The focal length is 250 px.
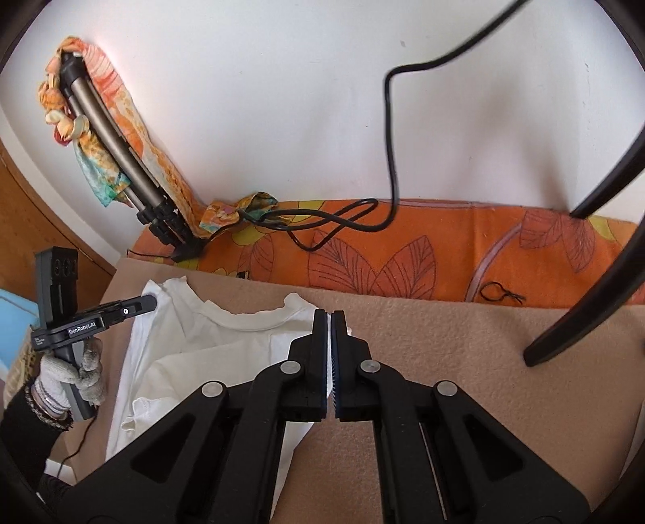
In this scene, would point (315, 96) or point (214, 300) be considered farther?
point (214, 300)

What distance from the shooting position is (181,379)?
15.6 centimetres

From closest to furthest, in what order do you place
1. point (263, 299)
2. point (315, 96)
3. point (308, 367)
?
point (308, 367)
point (315, 96)
point (263, 299)

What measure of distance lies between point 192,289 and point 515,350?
0.264 metres

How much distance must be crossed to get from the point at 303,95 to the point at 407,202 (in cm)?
12.0

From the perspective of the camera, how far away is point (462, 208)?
6.90 inches

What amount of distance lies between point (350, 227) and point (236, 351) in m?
0.133

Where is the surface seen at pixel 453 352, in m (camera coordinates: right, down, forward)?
(0.066, 0.050, 0.107)

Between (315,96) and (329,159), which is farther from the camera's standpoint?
(329,159)

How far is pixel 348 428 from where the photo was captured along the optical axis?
0.353 ft

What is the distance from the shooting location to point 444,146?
0.146m

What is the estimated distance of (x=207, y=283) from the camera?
21.7cm

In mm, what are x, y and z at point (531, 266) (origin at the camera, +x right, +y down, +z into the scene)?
(145, 8, 127)

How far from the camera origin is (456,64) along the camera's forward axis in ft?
0.313

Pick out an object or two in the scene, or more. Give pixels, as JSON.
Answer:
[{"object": "dark stand leg", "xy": [595, 304]}]

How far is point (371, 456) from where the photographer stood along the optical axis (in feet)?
0.302

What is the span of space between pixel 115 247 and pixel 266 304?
57.97 inches

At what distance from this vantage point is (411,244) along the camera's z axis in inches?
6.95
